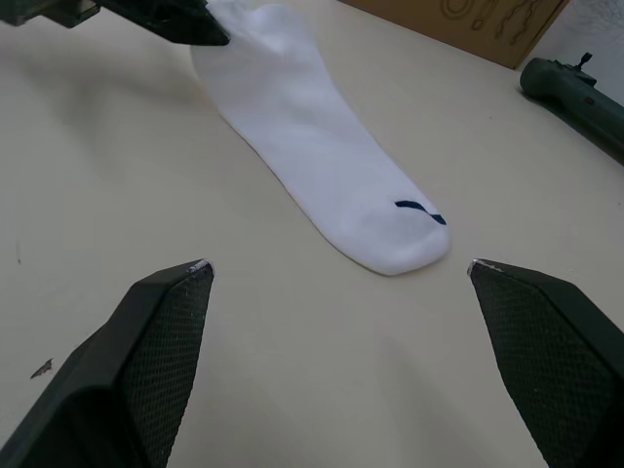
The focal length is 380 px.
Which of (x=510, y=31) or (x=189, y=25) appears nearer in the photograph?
(x=189, y=25)

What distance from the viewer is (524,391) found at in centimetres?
7.8

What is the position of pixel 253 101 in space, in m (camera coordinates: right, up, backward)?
(-0.039, 0.088, -0.259)

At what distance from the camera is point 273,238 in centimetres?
19.5

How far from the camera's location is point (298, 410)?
134 millimetres

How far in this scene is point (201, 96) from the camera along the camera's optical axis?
260mm

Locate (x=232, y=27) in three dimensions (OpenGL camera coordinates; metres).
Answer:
(-0.049, 0.128, -0.237)

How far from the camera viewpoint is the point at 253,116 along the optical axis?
25.5cm

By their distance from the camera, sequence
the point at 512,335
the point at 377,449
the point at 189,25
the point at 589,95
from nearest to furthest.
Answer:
the point at 512,335 → the point at 377,449 → the point at 189,25 → the point at 589,95

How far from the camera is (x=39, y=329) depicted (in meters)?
0.134

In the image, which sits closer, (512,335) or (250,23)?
(512,335)

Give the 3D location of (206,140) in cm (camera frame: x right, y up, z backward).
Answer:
(-6.4, 5.5, -23.2)

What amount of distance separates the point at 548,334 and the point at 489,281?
2.5cm

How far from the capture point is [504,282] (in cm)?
8.6

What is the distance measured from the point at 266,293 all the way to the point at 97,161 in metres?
0.114

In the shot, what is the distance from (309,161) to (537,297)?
181 mm

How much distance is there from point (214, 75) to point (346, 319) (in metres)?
0.181

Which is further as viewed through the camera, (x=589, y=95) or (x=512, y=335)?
(x=589, y=95)

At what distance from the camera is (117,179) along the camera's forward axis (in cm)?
19.1

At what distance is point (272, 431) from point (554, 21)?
2.150 feet

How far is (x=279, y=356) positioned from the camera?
0.148m

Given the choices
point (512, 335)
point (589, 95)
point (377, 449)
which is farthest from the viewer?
point (589, 95)

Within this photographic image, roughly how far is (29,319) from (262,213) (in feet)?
0.364
